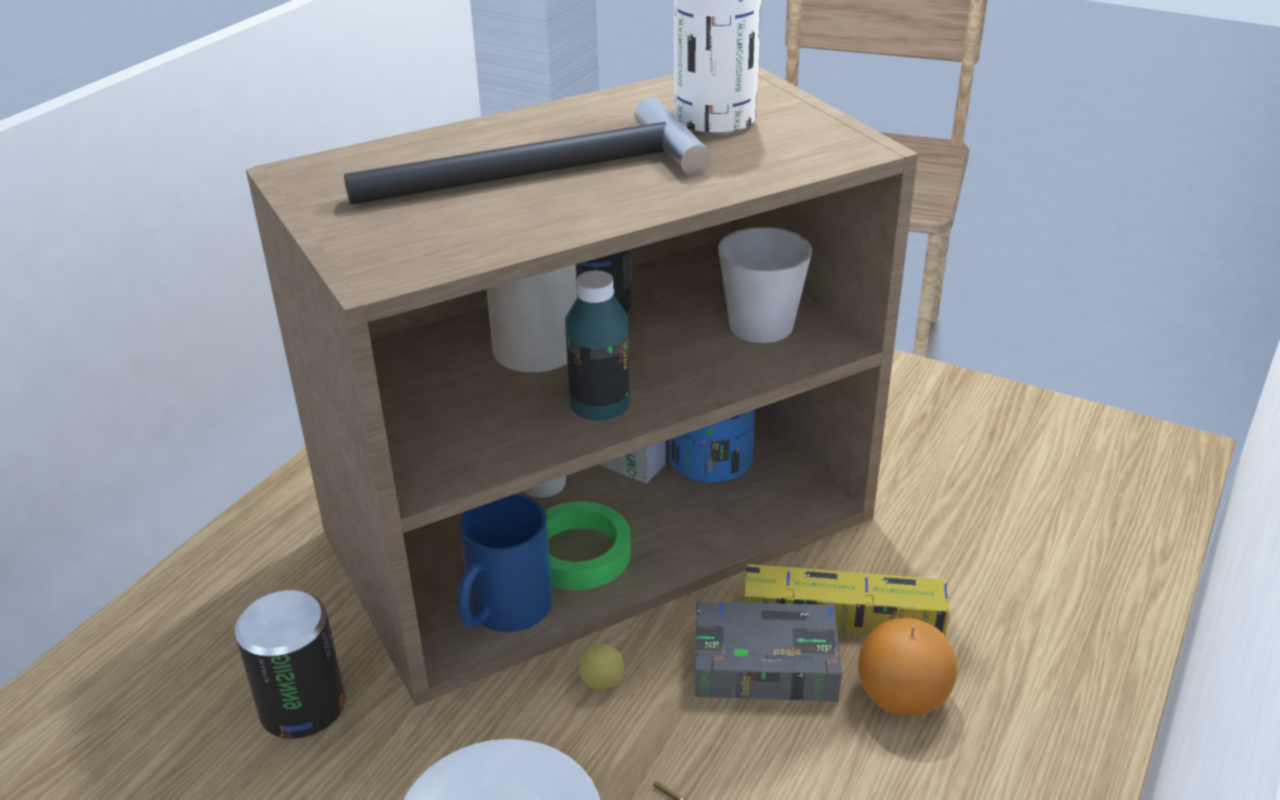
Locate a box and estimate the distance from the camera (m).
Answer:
(767, 651), 1.078 m

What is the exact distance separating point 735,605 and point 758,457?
25.0 cm

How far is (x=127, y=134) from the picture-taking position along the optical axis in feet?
3.872

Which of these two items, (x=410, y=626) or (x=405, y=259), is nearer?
(x=405, y=259)

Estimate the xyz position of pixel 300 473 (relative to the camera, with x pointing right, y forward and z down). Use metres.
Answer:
(-0.371, 1.350, 0.080)

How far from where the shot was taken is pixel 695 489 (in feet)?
4.249

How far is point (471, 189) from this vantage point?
99.9 cm

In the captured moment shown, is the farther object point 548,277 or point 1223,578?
point 548,277

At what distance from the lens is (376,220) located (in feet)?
3.139

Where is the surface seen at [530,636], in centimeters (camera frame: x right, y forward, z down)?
(-10.0, 112.7, 21.6)

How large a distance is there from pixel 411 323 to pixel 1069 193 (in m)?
2.834

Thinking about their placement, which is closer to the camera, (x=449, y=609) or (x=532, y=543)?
(x=532, y=543)

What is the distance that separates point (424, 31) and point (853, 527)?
2.644ft

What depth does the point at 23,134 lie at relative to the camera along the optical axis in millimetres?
1083

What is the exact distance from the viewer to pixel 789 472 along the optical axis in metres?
1.316

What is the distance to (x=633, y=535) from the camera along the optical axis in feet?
4.060

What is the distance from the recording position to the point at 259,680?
101.1 centimetres

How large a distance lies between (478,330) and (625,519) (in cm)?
24.5
